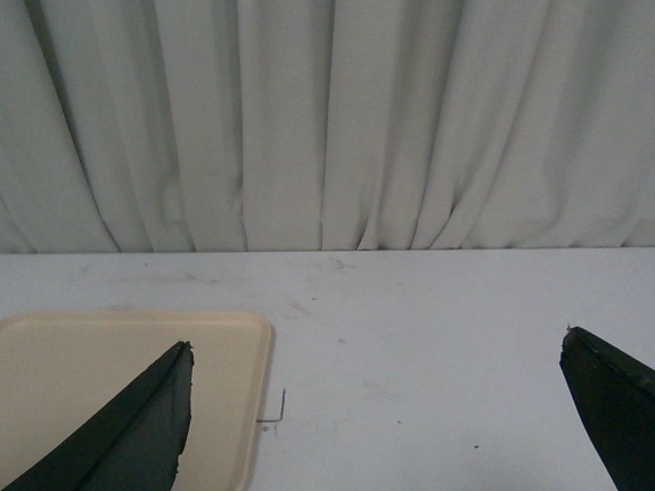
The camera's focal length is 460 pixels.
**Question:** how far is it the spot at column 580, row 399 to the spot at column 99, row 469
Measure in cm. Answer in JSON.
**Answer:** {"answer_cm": 9.0}

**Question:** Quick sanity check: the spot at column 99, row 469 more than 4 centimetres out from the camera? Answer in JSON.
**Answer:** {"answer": true}

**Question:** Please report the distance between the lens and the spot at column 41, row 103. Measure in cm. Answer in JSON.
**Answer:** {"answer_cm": 48.4}

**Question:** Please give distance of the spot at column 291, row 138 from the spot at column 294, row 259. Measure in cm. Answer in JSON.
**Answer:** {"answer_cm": 17.7}

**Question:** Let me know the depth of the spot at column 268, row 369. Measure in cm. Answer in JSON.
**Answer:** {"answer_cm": 44.2}

